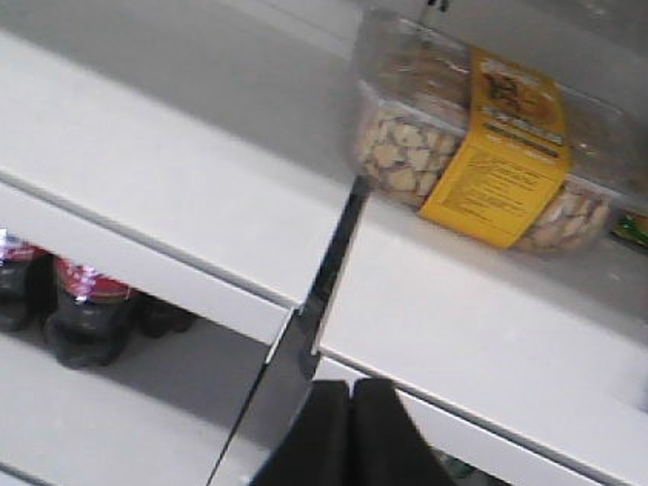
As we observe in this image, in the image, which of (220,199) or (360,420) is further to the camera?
(220,199)

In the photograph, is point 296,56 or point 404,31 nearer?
point 404,31

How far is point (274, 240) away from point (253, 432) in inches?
12.28

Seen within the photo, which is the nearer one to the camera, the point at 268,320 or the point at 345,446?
the point at 345,446

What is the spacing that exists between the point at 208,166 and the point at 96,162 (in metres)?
0.075

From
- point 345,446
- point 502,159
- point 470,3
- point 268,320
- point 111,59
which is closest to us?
point 345,446

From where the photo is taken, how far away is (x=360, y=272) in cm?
48.7

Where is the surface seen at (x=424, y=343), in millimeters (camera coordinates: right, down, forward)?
(61, 62, 459)

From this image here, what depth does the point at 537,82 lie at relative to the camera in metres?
0.584

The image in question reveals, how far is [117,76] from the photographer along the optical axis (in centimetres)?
56.9

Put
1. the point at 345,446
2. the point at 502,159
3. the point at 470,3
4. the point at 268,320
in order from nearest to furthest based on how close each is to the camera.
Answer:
the point at 345,446, the point at 268,320, the point at 502,159, the point at 470,3

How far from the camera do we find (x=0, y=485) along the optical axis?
2.067ft

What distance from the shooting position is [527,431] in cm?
43.3

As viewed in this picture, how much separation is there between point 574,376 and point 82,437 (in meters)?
0.425

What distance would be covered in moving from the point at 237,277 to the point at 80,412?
31.9cm

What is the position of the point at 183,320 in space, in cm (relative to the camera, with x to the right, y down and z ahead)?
(-14.1, 7.9, 77.3)

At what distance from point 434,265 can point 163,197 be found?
0.187 meters

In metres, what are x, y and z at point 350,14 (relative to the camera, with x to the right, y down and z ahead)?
(0.024, -0.211, 0.703)

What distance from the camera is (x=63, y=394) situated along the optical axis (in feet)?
2.291

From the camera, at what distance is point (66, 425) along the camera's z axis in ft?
2.220

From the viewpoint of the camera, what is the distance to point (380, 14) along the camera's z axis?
0.606 m

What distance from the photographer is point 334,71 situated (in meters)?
0.700

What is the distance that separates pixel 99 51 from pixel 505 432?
404mm
